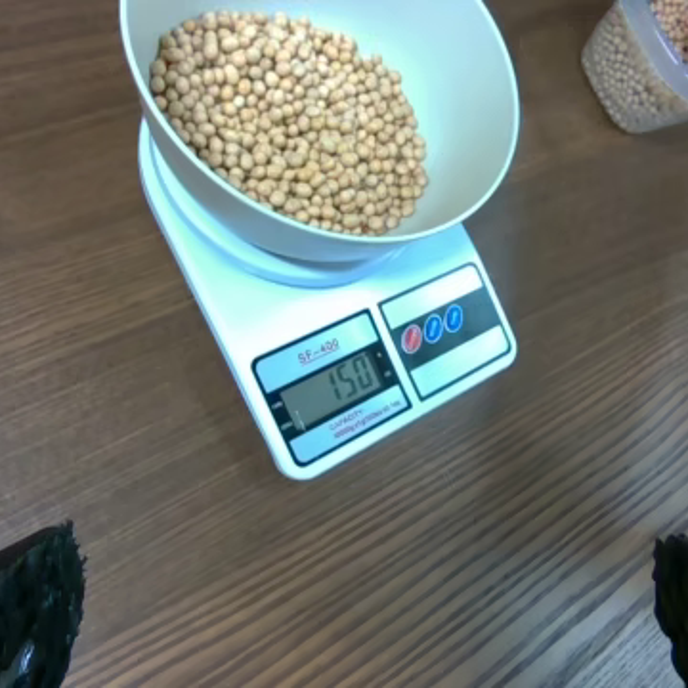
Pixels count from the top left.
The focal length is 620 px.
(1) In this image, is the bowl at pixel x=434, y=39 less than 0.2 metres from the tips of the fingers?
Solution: No.
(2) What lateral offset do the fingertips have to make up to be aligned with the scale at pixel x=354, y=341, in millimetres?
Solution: left by 14
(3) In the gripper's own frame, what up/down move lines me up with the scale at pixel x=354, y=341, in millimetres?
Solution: down by 61
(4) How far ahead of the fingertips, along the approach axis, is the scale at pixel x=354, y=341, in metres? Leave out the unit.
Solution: 0.206
